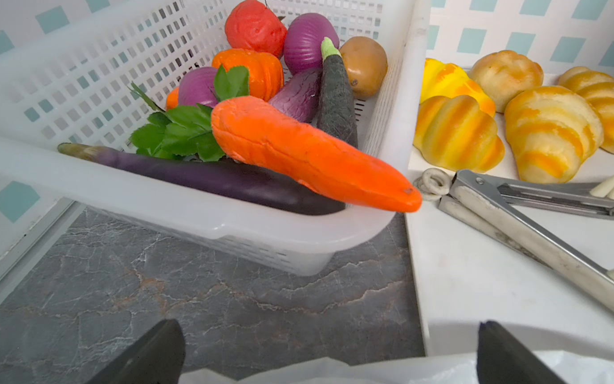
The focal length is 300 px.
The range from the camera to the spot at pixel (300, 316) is 0.196 meters.
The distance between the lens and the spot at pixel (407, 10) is 0.310 meters.
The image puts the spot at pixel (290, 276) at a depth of 0.212 meters.
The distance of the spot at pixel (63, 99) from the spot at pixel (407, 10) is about 0.325 meters.
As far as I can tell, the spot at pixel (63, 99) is 0.228 meters from the camera.
